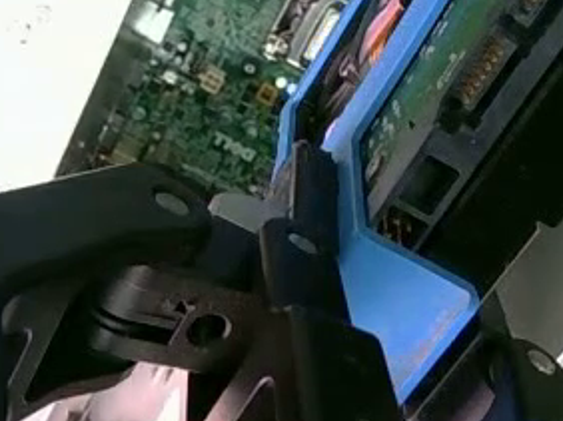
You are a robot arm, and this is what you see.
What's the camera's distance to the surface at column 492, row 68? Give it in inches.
5.0 in.

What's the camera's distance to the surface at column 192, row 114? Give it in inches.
18.3 in.

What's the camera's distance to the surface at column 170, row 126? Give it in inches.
18.5 in.

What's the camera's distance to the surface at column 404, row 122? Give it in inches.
5.7 in.

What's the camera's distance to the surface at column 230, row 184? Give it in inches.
19.0 in.

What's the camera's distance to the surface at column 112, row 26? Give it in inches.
11.9 in.

